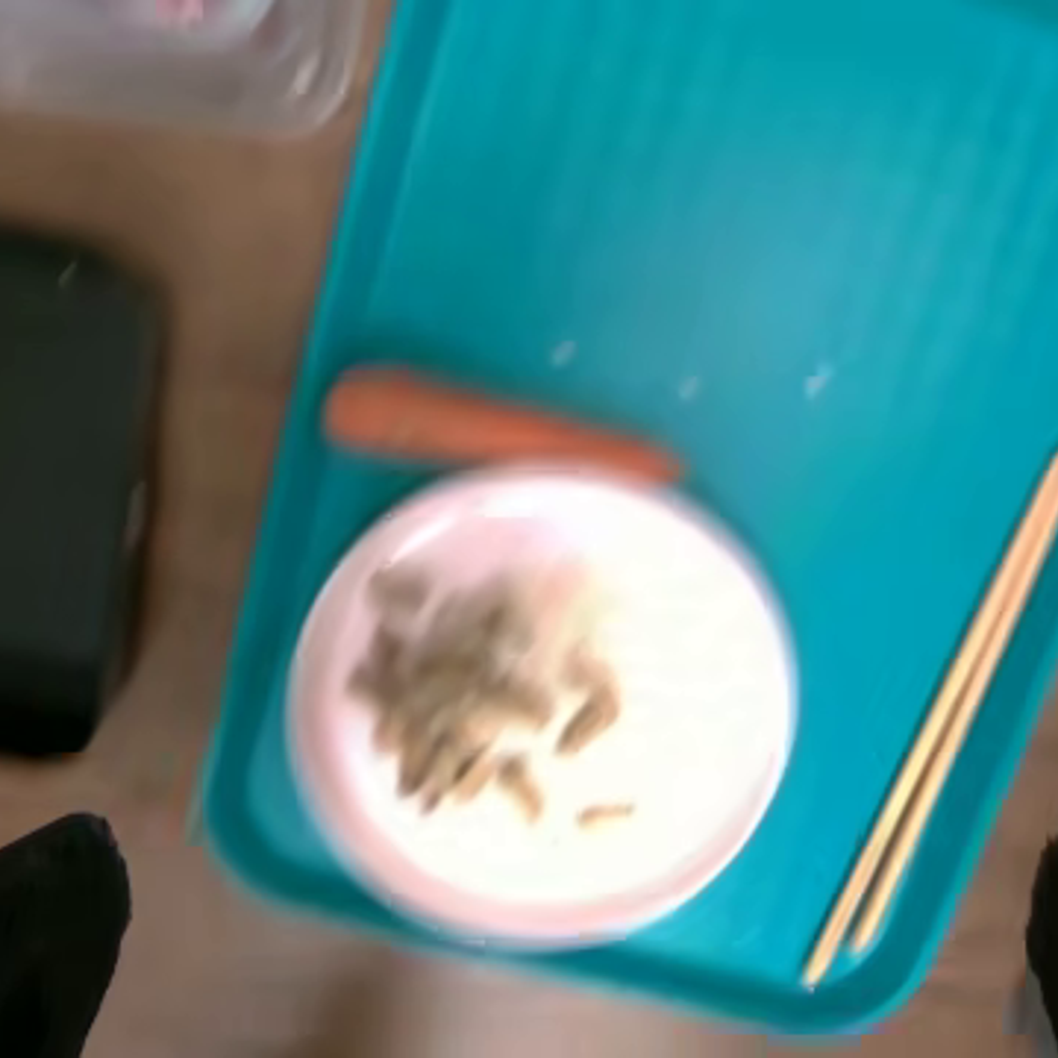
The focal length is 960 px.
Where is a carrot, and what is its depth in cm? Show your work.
Location: (398, 415)
Endpoints: (328, 402), (676, 460)
Apparent size = sqrt((676 - 328)**2 + (460 - 402)**2) = 353 px
Real size ~ 12.7 cm
Distance = focal length * real size / apparent size = 960 * 12.7 / 353 = 34.5 cm
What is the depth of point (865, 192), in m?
0.342
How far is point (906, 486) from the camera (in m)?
0.363
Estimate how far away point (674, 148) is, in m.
0.337
